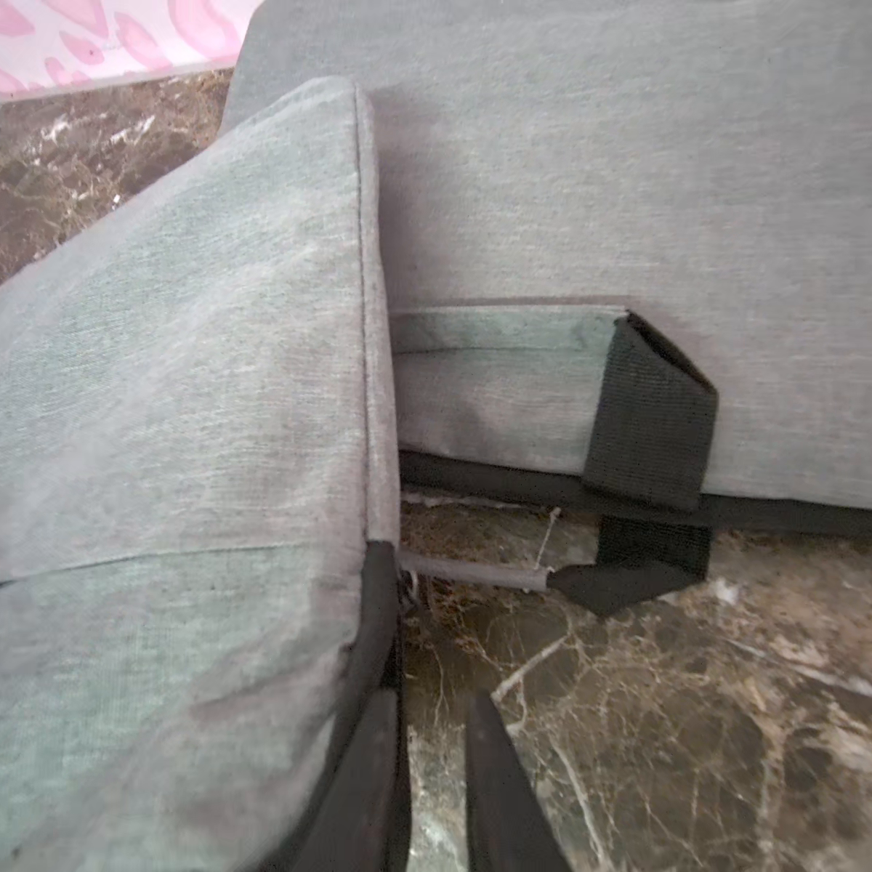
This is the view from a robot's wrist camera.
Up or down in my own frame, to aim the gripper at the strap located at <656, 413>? up
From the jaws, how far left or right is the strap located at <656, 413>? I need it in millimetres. 78 millimetres right
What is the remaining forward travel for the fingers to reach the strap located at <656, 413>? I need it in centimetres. 9.1 centimetres
